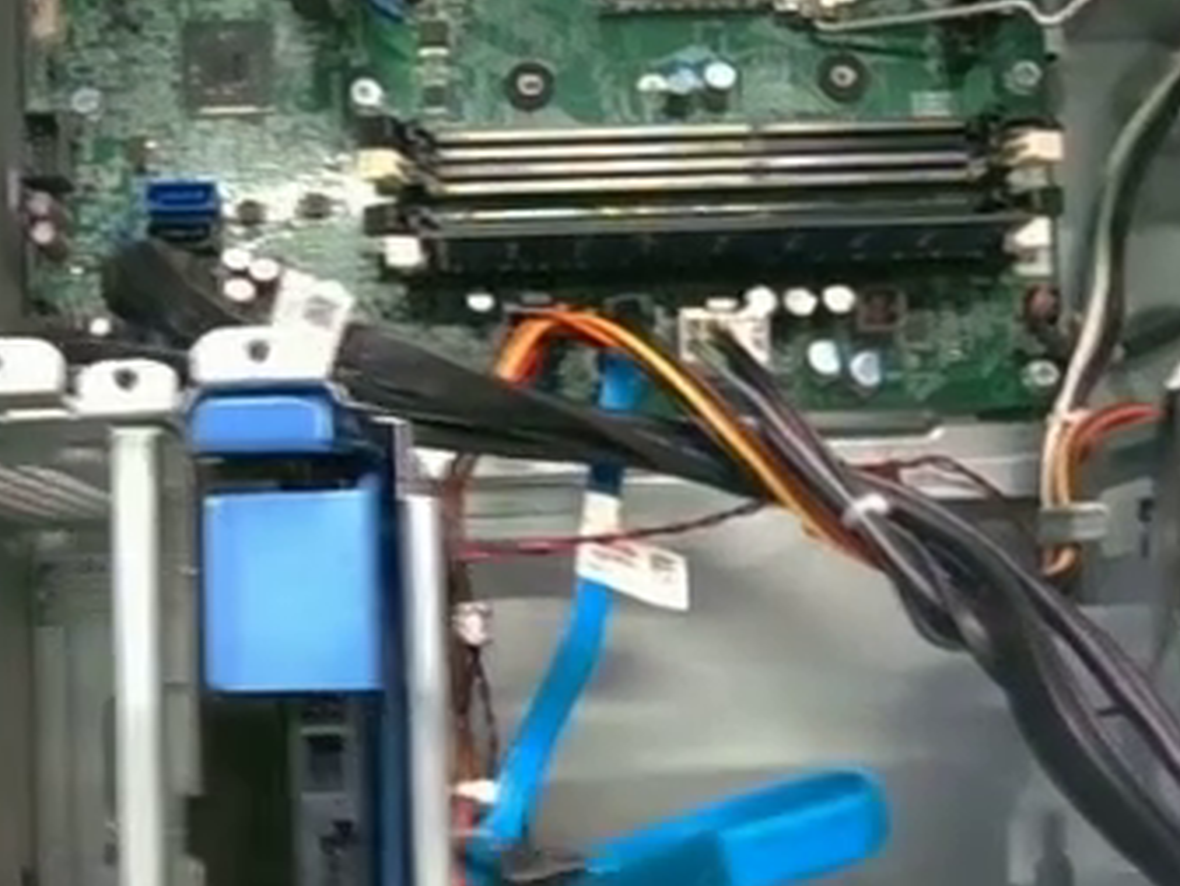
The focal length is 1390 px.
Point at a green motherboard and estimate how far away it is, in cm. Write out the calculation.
Position in the image: (474, 61)
Edges: (29, 73), (1045, 73)
Size in the image = 1045 − 29 = 1016 px
Physical size ≈ 24.2 cm
Distance from the camera = focal length × physical size / size in the image = 1390 × 24.2 / 1016 = 33.1 cm
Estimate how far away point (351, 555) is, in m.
0.184
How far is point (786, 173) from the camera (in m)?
0.322
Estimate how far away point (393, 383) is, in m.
0.258
